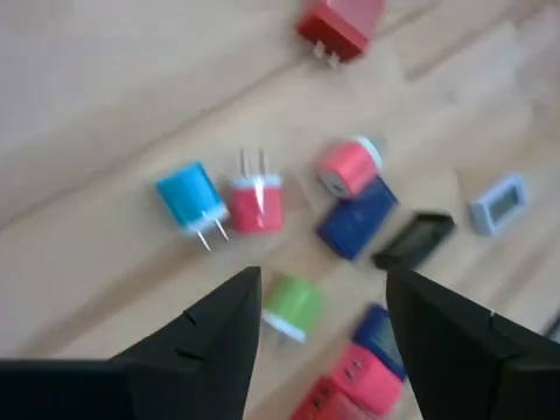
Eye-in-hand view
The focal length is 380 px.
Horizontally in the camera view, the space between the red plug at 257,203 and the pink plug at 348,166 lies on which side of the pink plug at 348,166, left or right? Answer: left
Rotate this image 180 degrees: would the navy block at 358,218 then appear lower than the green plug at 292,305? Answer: yes
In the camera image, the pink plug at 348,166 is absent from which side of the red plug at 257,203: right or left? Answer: left
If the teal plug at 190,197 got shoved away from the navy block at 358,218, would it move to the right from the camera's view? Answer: no
